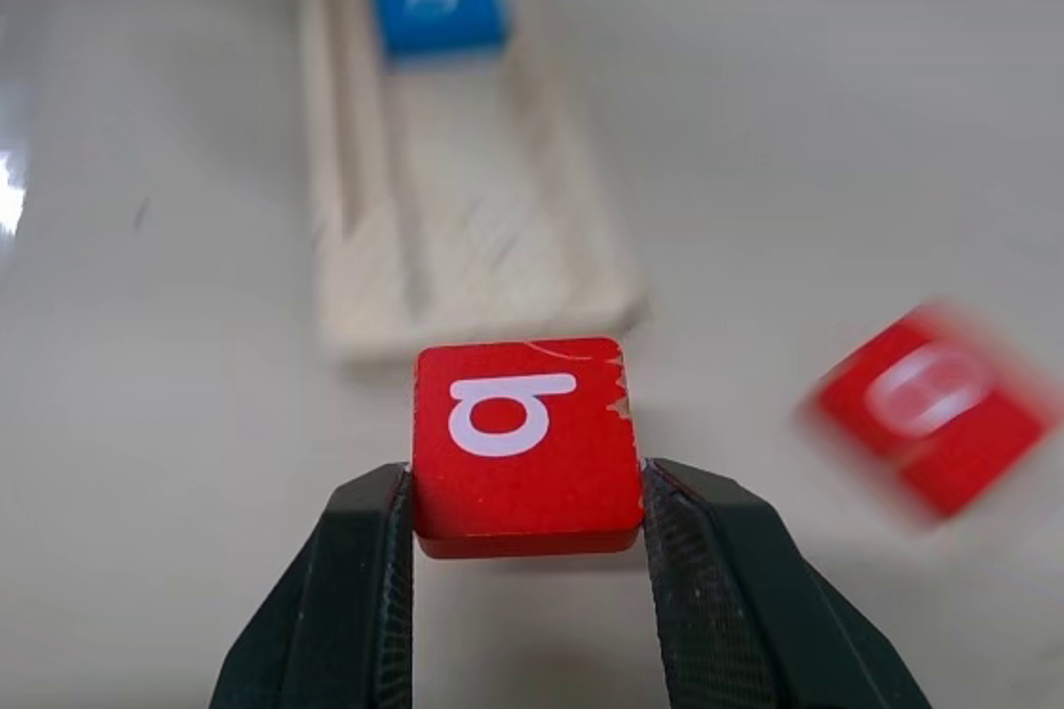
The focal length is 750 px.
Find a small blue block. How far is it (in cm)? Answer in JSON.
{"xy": [432, 6], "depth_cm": 19.1}
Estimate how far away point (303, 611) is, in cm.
6.9
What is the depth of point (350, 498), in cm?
8.8
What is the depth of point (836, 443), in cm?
13.7
